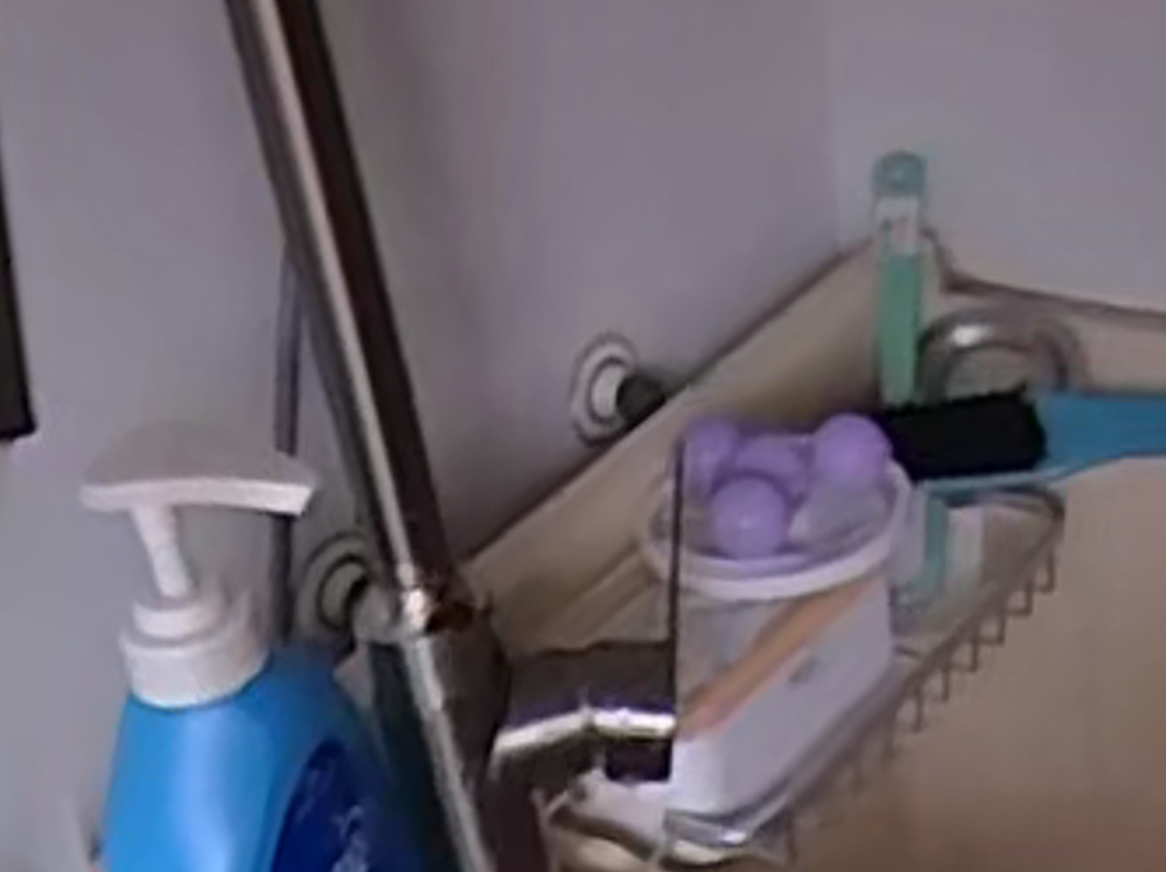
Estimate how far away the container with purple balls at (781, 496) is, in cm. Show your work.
Edges: (680, 508), (906, 506)
True size ~ 7.7 cm
Apparent size = sqrt((906 - 680)**2 + (508 - 506)**2) = 226 px
Focal length ~ 2040 px
Depth = focal length * true size / apparent size = 2040 * 7.7 / 226 = 69.5 cm
